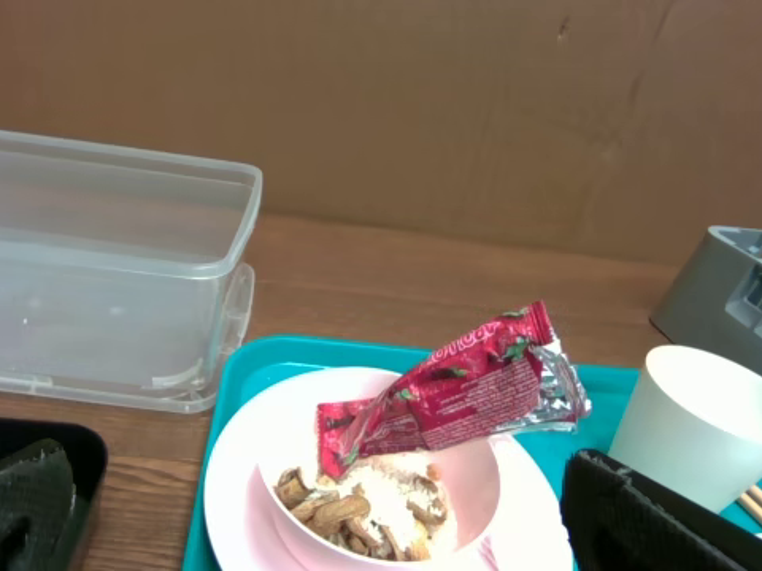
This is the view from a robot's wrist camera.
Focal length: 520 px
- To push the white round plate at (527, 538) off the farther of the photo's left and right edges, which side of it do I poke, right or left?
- Right.
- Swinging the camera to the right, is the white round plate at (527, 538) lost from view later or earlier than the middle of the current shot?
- Later.
